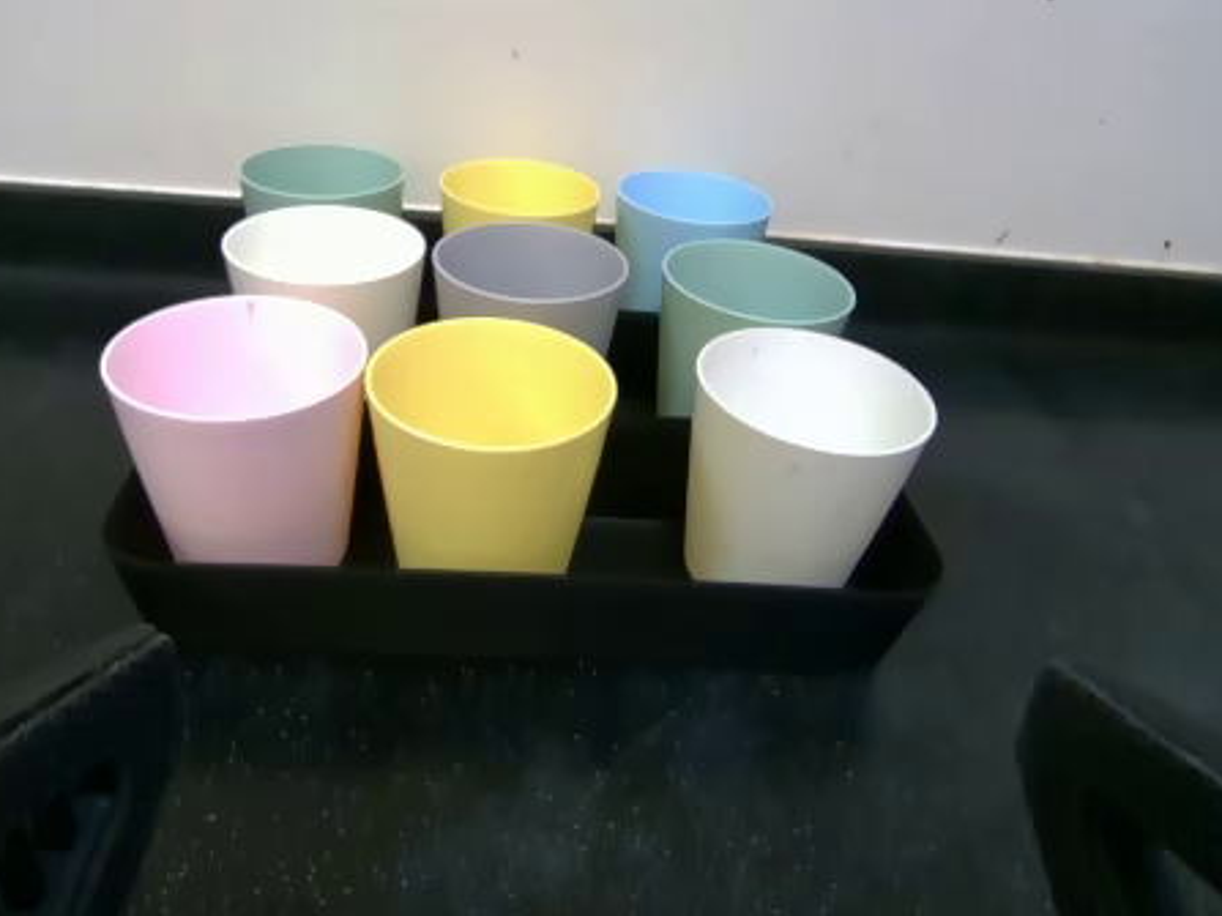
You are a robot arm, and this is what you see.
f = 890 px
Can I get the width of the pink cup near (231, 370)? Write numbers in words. sixty-seven millimetres
